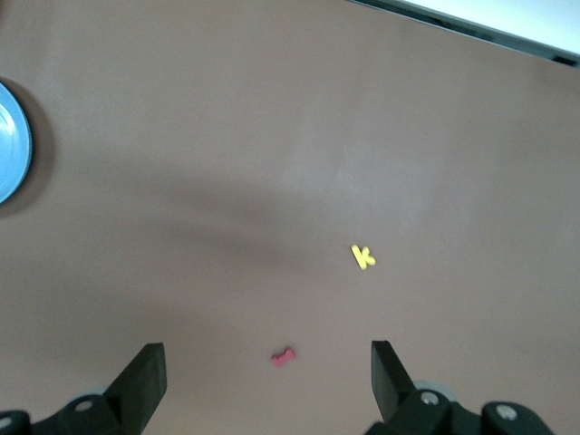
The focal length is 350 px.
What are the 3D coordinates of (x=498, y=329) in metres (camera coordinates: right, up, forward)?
(0.292, -0.156, 0.491)

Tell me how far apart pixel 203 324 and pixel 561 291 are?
1.655ft

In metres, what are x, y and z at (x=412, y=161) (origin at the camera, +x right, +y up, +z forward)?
(0.163, 0.077, 0.472)

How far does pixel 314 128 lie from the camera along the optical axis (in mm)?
470

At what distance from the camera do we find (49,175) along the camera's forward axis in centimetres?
48.2

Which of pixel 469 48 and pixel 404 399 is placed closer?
pixel 404 399

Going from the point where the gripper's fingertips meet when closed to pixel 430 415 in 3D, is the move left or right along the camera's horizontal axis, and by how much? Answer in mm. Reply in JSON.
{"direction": "right", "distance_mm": 49}

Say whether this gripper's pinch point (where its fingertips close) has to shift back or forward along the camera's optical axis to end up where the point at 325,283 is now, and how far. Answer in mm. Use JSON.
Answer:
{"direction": "forward", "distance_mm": 326}

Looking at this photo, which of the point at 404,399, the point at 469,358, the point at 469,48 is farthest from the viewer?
the point at 469,358

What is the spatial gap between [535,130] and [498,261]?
18.3 cm

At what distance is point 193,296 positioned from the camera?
1.622 feet

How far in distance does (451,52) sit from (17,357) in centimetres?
74.4

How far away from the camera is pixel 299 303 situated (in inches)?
19.40

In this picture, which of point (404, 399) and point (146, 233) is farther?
point (146, 233)

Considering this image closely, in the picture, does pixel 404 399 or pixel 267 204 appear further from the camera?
pixel 267 204

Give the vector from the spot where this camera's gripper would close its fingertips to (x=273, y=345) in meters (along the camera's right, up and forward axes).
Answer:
(-0.016, -0.121, 0.335)

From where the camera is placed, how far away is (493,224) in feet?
1.567

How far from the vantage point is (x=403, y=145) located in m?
0.470

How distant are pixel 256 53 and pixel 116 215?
0.958 feet

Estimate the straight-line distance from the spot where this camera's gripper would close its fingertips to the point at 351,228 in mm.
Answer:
334

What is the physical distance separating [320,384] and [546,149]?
0.449 metres

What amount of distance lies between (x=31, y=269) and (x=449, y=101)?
0.625 metres

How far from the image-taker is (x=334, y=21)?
0.457 meters

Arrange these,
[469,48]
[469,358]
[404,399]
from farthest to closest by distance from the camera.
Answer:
[469,358] > [469,48] > [404,399]

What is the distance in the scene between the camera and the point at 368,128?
46.9cm

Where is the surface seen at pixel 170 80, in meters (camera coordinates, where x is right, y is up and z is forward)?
(-0.162, 0.186, 0.467)

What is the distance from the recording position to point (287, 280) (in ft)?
1.608
